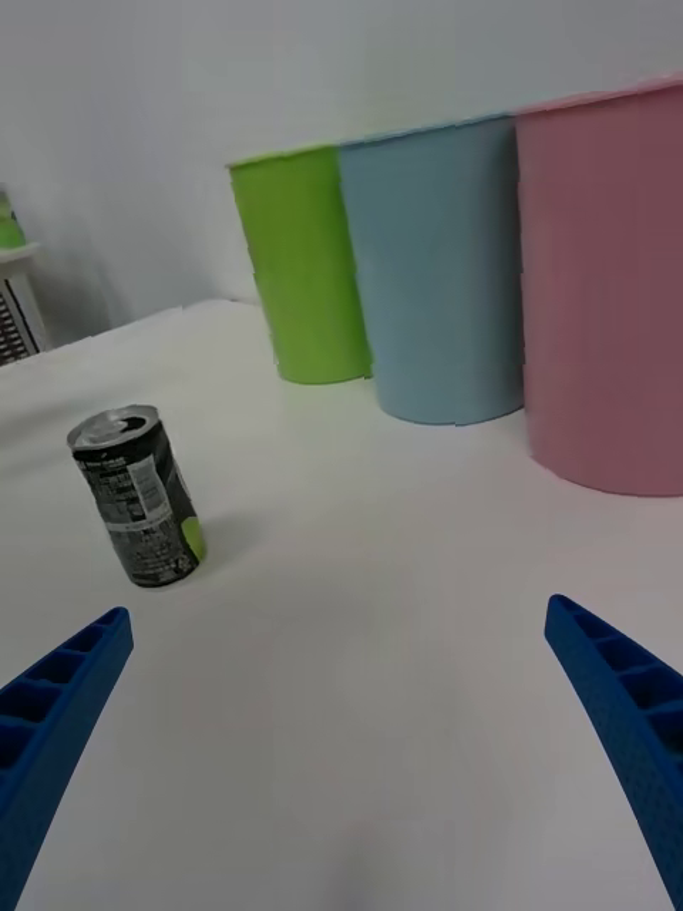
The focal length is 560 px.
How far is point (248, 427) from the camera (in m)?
0.54
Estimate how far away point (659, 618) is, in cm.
26.6
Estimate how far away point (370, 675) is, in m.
0.27
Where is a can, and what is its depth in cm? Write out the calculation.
Location: (138, 496)
Opposite edges: (106, 411), (174, 582)
Span in the image = √((174 − 106)² + (582 − 411)²) = 184 px
Real span ≈ 11.2 cm
Depth = focal length × real span / span in the image = 560 × 11.2 / 184 = 34.1 cm
